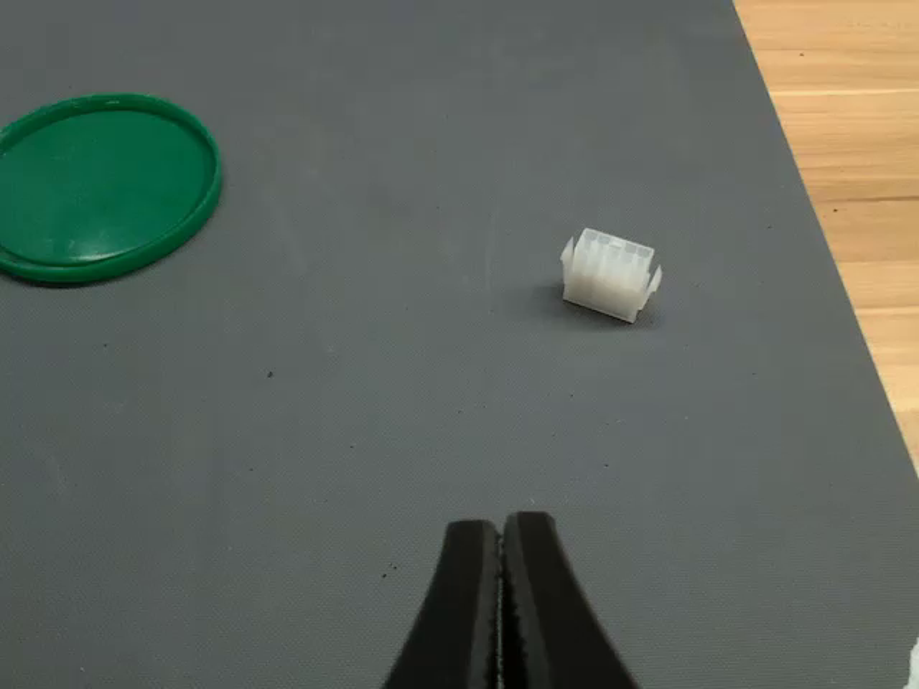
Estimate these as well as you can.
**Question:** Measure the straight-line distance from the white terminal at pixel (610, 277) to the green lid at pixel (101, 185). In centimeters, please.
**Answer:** 17.9

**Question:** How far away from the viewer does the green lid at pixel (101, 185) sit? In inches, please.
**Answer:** 12.1

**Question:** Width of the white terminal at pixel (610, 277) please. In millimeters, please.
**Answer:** 31

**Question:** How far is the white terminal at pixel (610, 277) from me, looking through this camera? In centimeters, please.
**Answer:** 27.0

